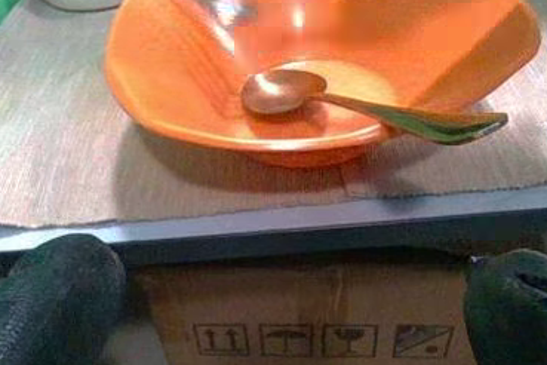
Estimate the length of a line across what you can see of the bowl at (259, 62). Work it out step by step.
Real size ≈ 18.3 cm
Edges: (115, 95), (526, 4)
Apparent size = √((526 - 115)² + (95 - 4)²) = 421 px
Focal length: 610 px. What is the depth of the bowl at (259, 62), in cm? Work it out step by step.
Distance = focal length · real size / apparent size = 610 · 18.3 / 421 = 26.5 cm
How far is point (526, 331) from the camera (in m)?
0.080
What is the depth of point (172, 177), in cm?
28.8
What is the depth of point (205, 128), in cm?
28.8
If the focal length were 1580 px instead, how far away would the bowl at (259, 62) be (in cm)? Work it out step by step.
Distance = focal length · real size / apparent size = 1580 · 18.3 / 421 = 68.7 cm
